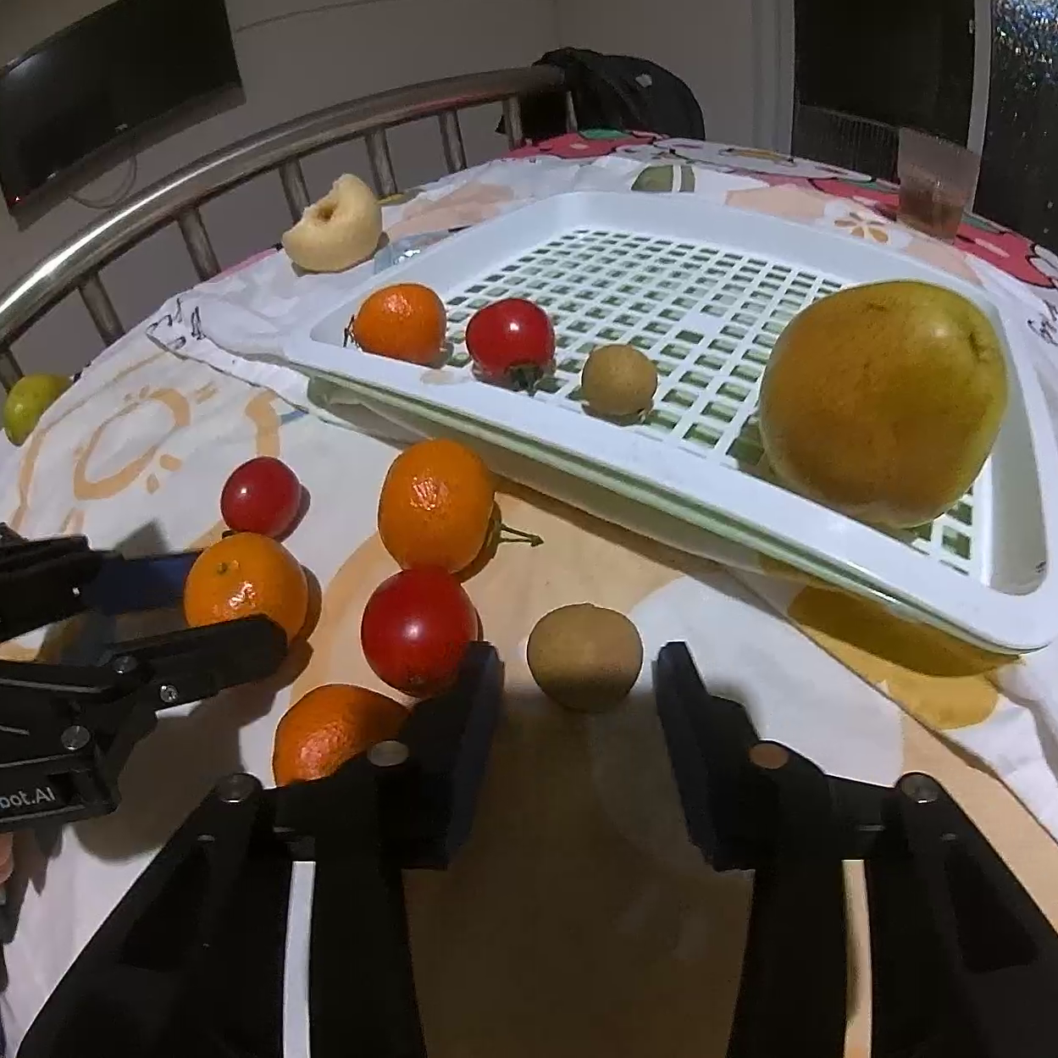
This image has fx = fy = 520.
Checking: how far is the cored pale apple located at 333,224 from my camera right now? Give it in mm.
Approximately 318 mm.
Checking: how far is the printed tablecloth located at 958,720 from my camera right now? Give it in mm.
Approximately 104 mm.
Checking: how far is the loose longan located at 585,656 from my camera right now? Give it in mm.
Approximately 115 mm.
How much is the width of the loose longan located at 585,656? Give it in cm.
Approximately 2.8 cm.
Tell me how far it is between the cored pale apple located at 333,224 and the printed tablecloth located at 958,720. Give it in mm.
Approximately 451 mm.
